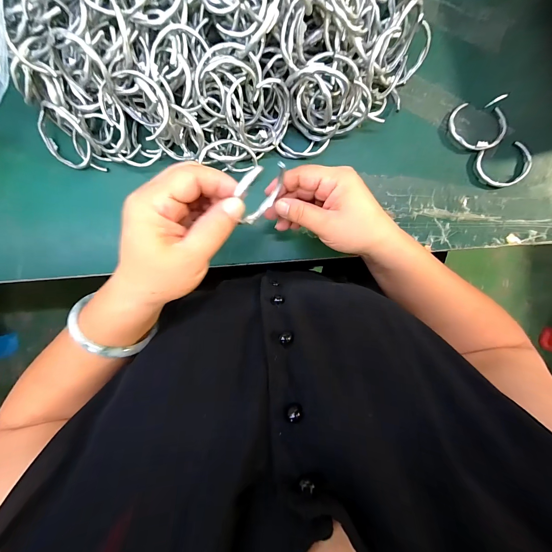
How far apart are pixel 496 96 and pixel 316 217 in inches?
11.88

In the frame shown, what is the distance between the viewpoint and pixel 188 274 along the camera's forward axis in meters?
0.180

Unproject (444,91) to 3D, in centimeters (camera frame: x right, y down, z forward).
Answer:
(20.7, -22.6, 32.6)

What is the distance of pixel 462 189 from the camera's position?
33.4 cm

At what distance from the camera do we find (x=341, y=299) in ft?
0.718

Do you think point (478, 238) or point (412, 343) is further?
point (478, 238)

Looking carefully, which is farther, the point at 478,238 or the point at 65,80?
the point at 478,238

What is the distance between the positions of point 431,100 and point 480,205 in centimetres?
14.4

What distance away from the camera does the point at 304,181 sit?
9.25 inches

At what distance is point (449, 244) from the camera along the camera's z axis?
0.341 meters

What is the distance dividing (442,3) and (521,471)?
1.536 feet

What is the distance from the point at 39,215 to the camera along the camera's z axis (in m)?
0.330

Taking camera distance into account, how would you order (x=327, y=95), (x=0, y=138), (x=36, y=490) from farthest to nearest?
(x=0, y=138)
(x=327, y=95)
(x=36, y=490)

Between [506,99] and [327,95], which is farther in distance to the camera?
[506,99]

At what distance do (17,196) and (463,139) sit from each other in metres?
0.547

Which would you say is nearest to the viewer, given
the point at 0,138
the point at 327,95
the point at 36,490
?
the point at 36,490

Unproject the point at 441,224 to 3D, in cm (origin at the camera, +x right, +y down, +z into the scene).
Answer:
(21.0, -6.5, 33.8)

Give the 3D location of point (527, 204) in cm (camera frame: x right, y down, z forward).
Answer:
(31.9, -9.1, 33.7)

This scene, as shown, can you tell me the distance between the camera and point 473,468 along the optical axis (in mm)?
140

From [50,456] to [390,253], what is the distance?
0.955 feet

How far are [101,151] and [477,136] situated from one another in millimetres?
446

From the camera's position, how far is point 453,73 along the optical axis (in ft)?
1.062

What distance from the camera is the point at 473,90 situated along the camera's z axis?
1.070ft
